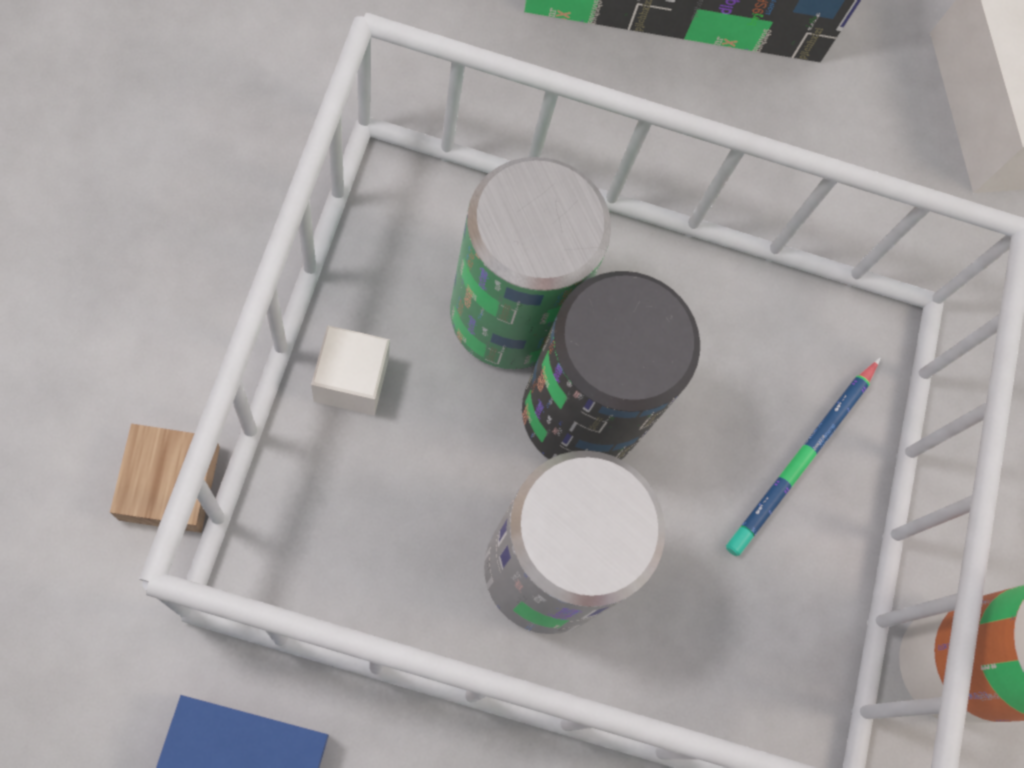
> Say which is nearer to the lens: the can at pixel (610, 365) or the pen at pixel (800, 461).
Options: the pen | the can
the can
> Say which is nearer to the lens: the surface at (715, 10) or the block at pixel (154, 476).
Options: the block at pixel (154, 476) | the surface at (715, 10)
the block at pixel (154, 476)
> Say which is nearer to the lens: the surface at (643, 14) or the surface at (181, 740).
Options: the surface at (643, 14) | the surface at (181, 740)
the surface at (181, 740)
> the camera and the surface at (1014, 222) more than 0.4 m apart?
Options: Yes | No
Yes
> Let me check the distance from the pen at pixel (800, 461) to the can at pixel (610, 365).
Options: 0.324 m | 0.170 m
0.170 m
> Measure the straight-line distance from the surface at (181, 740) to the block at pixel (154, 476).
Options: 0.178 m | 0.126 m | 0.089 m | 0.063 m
0.126 m
